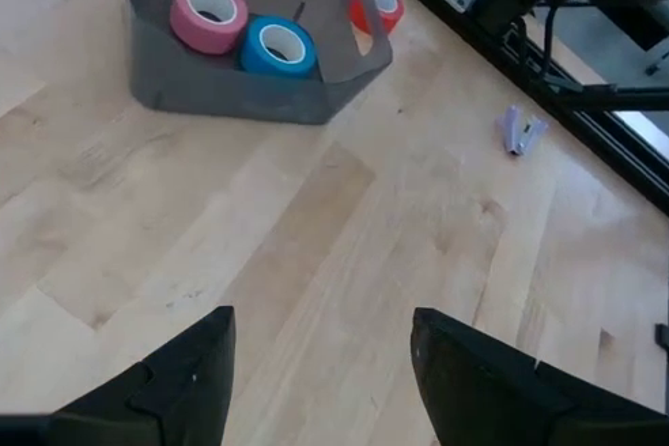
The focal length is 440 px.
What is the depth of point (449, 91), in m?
0.50
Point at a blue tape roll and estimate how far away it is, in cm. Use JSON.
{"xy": [278, 53], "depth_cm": 39.5}
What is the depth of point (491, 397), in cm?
7.2
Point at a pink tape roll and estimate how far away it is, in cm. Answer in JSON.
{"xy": [208, 15], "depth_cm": 36.7}
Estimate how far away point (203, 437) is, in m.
0.08
